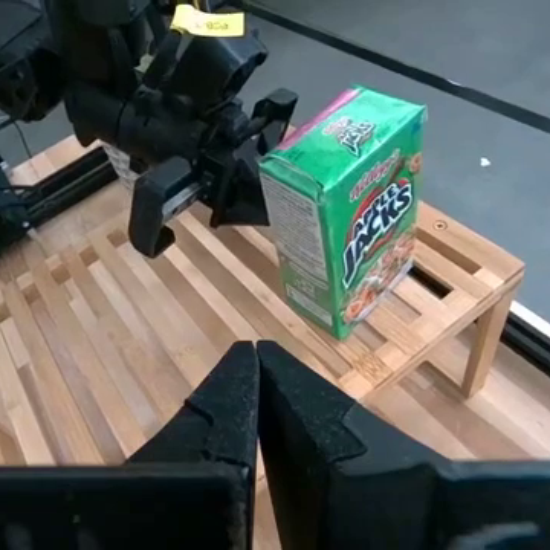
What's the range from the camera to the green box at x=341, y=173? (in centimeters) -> Approximately 21.7 centimeters.
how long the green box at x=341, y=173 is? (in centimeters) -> Approximately 13.3 centimeters.
